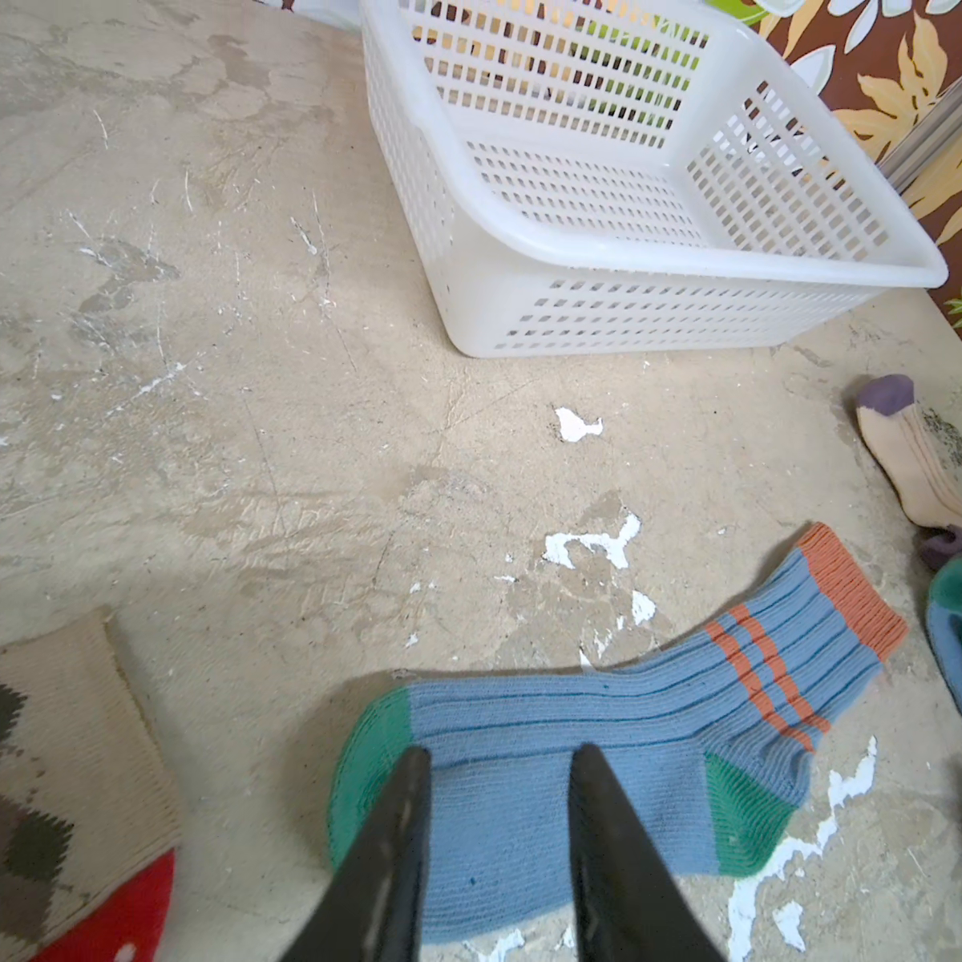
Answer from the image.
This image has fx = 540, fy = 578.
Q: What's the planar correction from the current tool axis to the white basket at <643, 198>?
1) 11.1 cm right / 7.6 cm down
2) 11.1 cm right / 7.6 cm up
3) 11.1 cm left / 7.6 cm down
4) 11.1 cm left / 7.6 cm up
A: 2
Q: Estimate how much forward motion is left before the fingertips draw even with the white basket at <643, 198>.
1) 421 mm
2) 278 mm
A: 1
